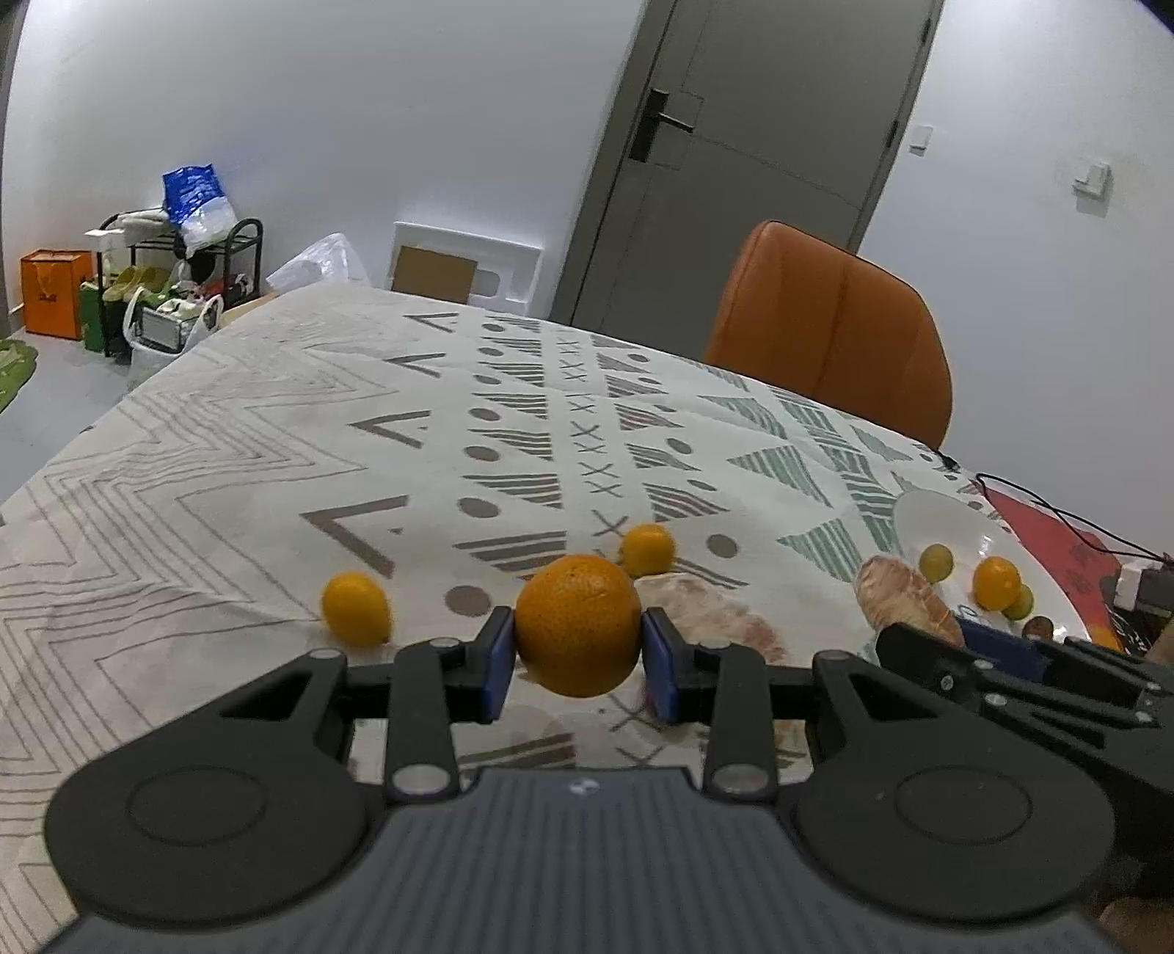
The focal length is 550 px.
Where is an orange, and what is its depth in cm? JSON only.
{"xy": [578, 624], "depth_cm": 13.1}
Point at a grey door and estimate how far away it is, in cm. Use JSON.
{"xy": [742, 162], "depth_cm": 137.4}
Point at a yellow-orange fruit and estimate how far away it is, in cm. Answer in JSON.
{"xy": [356, 607], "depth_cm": 17.1}
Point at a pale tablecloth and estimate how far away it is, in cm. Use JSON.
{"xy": [257, 456], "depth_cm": 22.9}
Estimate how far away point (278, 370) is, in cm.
29.9
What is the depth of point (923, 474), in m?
0.460
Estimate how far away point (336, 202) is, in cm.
138.9
